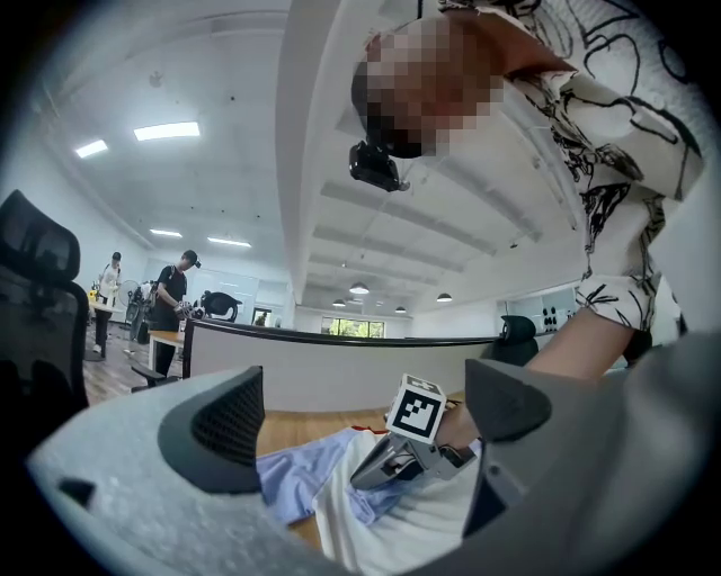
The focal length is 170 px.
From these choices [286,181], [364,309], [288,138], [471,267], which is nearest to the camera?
[288,138]

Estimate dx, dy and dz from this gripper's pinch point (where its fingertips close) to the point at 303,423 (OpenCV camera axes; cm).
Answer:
(-18.8, 34.2, 28.0)

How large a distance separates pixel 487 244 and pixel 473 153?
3386 mm

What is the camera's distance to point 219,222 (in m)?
3.810

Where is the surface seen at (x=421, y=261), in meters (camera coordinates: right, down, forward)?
(1.815, -0.787, 5.465)

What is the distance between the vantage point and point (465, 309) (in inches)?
236.06

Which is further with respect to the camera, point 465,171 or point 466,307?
point 466,307

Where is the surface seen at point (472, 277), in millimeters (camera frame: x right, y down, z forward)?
(3928, -297, 5767)

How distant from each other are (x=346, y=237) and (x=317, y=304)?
331.1 cm

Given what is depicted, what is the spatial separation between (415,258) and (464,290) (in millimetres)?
2527

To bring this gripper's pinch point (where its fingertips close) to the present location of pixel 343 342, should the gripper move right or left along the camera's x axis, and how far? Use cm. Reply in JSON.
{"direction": "left", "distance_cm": 9.1}

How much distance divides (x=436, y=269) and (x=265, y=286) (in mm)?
5935

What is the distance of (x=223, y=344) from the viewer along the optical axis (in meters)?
0.424

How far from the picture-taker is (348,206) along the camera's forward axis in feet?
11.722

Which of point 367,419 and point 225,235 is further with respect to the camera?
point 225,235

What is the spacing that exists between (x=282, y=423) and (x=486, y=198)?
403.7cm

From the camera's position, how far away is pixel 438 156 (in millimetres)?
2162

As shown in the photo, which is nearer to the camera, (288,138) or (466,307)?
(288,138)

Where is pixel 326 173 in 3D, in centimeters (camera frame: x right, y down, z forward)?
(-76.5, -209.5, 281.8)

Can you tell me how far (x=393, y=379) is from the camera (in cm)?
60.1

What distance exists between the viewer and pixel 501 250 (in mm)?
4761

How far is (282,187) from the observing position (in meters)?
1.270

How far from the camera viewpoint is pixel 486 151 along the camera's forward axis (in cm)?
193.1

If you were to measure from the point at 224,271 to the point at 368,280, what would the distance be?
5.039 metres

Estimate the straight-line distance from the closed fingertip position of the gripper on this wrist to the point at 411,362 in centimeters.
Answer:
62.4

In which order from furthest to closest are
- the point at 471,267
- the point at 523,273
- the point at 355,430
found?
the point at 471,267
the point at 523,273
the point at 355,430

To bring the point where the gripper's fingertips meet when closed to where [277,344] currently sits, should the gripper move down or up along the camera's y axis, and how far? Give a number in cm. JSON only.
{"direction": "down", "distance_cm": 13.6}
